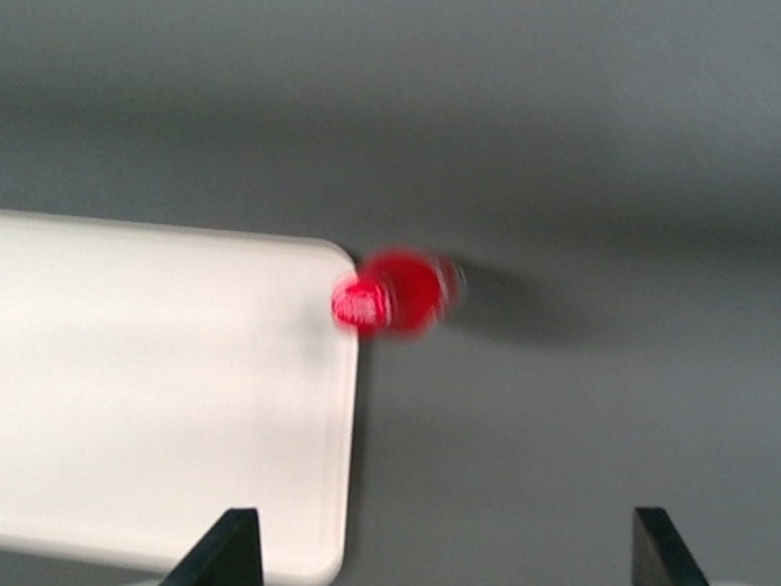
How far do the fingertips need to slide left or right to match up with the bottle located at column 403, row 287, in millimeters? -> 30 mm left
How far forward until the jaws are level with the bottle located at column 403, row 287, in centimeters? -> 17.6 cm
